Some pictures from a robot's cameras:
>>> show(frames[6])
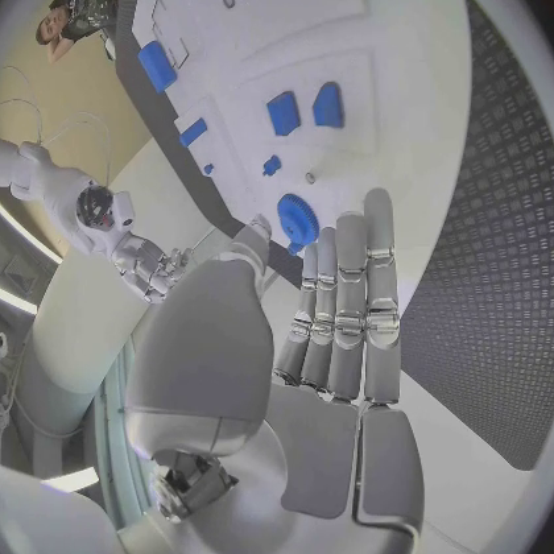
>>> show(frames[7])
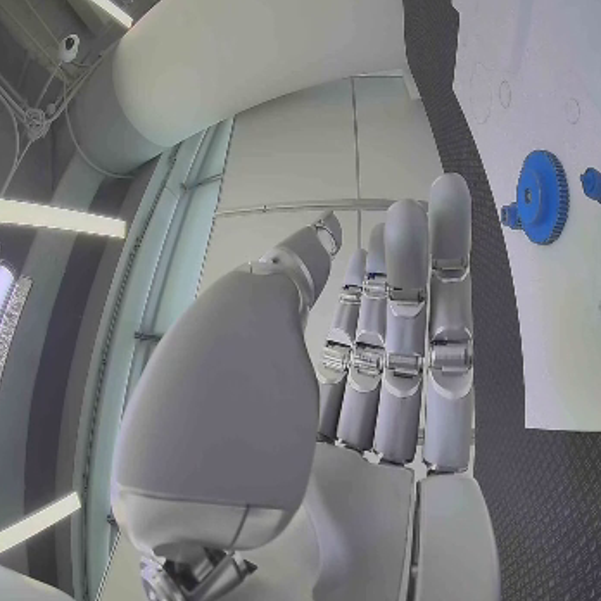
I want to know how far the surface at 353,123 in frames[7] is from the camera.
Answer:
1.345 m.
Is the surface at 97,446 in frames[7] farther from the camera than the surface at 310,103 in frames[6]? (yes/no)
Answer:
Yes.
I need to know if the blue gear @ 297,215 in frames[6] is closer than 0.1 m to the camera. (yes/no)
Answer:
No.
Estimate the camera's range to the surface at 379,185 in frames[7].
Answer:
1.183 m.
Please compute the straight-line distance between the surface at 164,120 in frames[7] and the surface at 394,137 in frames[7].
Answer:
1.490 m.
